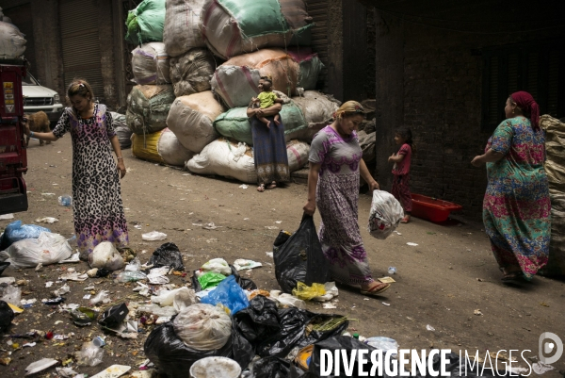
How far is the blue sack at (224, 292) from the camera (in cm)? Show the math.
Edge pixels: (202, 302), (234, 277)
Physical span ≈ 28.5 cm
Span in the image = √((234 - 202)² + (302 - 277)²) = 41 px
Focal length ≈ 530 px
Depth = focal length × physical span / span in the image = 530 × 28.5 / 41 = 368.4 cm
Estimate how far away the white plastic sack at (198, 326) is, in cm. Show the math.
Edge pixels: (172, 325), (231, 325)
Physical span ≈ 33.0 cm
Span in the image = 231 - 172 = 59 px
Depth = focal length × physical span / span in the image = 530 × 33.0 / 59 = 296.4 cm
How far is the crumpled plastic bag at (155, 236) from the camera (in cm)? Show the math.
Edge pixels: (141, 236), (167, 235)
Physical span ≈ 26.8 cm
Span in the image = √((167 - 141)² + (236 - 235)²) = 26 px
Depth = focal length × physical span / span in the image = 530 × 26.8 / 26 = 546.3 cm
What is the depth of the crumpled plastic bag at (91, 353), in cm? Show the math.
Edge pixels: (76, 353), (103, 353)
Physical span ≈ 16.5 cm
Span in the image = 103 - 76 = 27 px
Depth = focal length × physical span / span in the image = 530 × 16.5 / 27 = 323.9 cm
